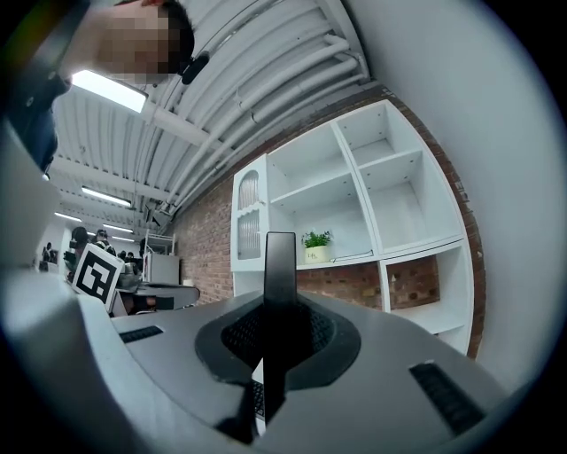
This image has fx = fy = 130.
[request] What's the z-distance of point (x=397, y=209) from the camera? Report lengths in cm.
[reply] 52.0 cm, roughly.
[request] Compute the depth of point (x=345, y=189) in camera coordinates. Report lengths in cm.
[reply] Roughly 56.8 cm.
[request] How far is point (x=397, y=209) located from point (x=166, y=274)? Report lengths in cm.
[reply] That's roughly 295.8 cm.
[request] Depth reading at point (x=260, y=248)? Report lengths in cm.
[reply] I'd say 60.7 cm.
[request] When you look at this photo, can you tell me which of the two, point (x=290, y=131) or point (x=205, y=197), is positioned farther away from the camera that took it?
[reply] My answer is point (x=205, y=197).
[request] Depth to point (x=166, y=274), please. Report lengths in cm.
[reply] That's 178.0 cm.
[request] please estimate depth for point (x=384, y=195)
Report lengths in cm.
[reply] It's about 56.5 cm away.
